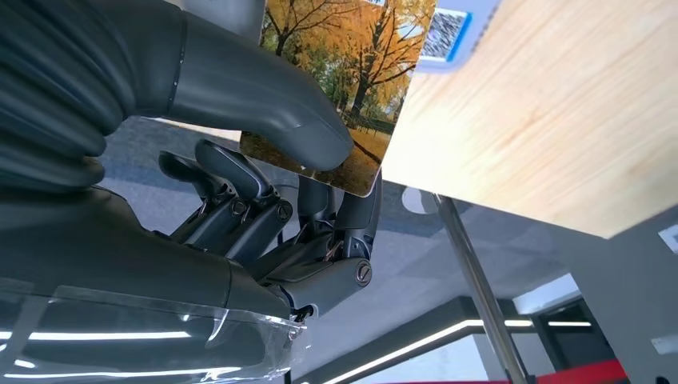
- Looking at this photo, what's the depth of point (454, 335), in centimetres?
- 276.7 centimetres
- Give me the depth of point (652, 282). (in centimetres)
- 74.9 centimetres
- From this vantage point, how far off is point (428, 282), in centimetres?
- 245.4 centimetres
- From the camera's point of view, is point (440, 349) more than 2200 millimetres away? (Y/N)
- Y
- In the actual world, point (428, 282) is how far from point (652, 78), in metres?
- 2.368 metres
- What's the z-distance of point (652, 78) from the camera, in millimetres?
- 231 millimetres
